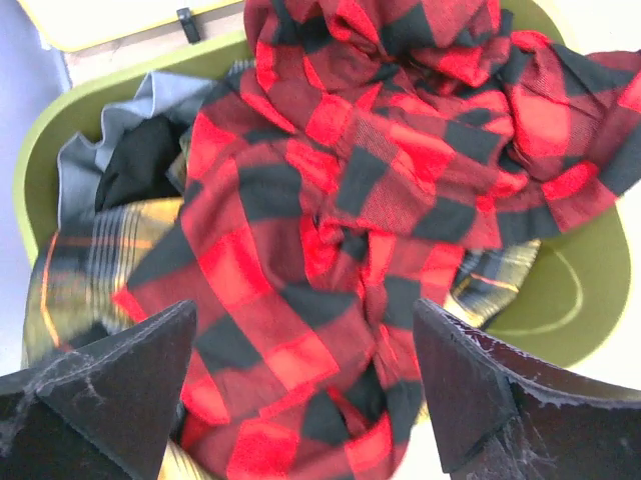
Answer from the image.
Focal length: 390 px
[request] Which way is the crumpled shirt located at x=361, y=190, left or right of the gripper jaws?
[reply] Right
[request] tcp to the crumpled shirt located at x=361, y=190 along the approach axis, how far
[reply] About 9.9 cm
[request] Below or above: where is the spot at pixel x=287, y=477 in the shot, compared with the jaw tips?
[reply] Below
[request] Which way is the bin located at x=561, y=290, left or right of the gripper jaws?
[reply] Right
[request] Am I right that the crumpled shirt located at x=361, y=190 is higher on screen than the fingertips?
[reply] Yes
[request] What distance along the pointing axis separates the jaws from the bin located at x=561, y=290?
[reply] About 9.6 cm
